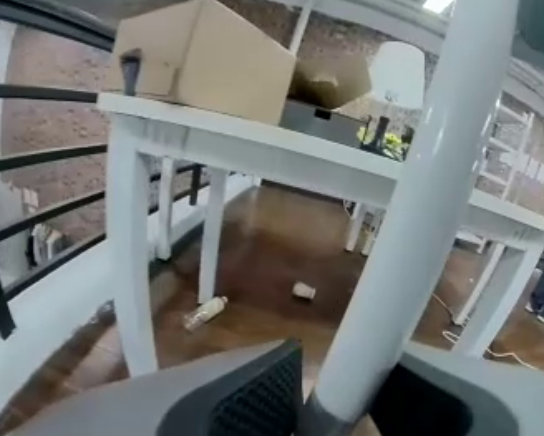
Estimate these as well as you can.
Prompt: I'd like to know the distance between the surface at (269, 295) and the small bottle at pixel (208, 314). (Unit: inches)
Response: roughly 13.4in

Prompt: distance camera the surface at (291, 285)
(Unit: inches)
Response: Roughly 52.4in from the viewpoint.

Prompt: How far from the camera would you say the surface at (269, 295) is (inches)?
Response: It's about 47.9in away.

